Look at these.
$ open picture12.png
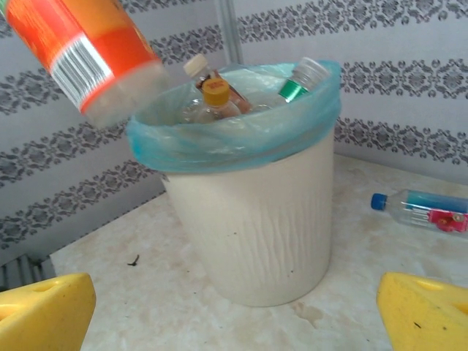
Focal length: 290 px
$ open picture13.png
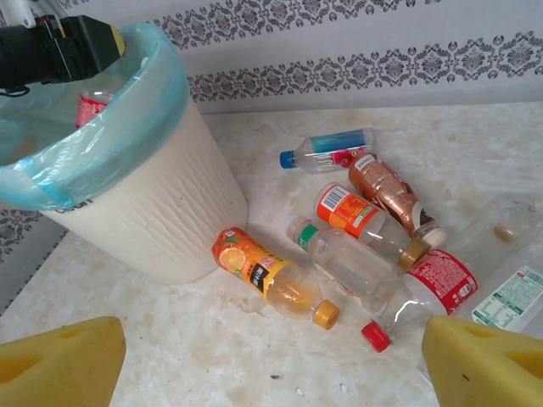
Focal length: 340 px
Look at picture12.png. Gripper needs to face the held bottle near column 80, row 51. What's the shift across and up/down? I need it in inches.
Left: 3.1 in; up: 2.7 in.

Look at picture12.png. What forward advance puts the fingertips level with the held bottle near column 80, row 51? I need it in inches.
Approximately 3.6 in.

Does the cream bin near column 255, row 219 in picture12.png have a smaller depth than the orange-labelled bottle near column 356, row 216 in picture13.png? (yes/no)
Yes.

